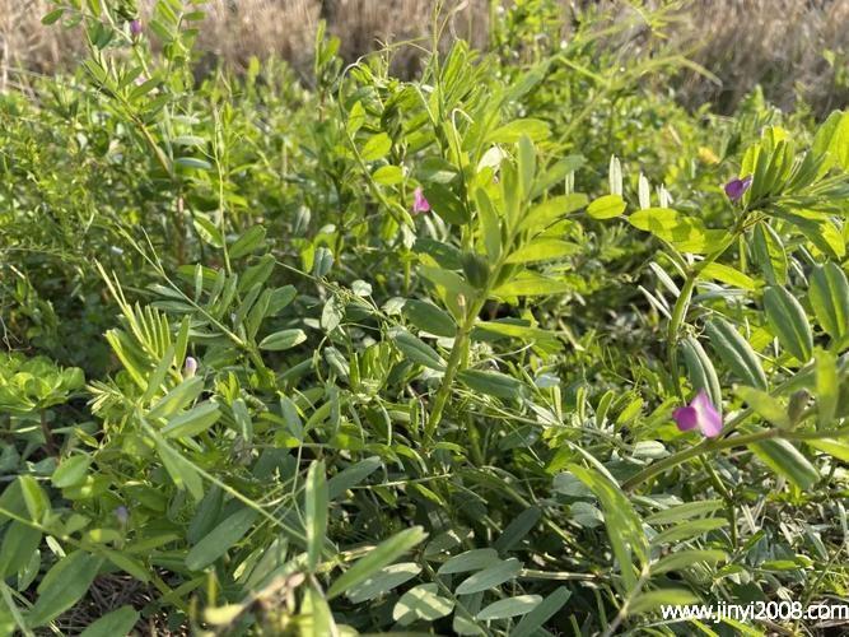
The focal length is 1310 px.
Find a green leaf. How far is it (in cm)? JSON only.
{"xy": [617, 521], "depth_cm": 32.2}
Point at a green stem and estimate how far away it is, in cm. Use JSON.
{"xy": [686, 305], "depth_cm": 38.0}
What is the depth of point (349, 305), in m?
0.401
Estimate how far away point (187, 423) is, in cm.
31.7
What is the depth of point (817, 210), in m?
0.357
